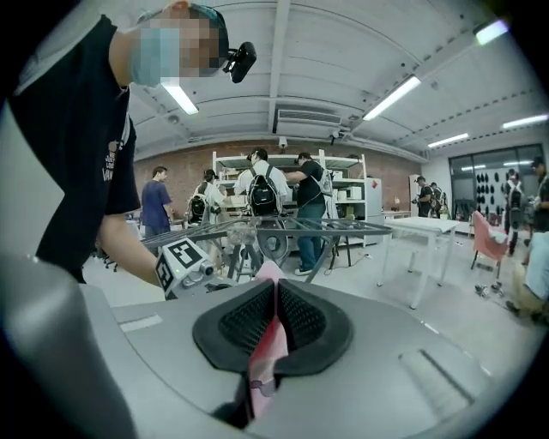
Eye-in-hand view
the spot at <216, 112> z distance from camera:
2.0 m
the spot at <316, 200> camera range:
1.6 m
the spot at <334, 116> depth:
2.0 m
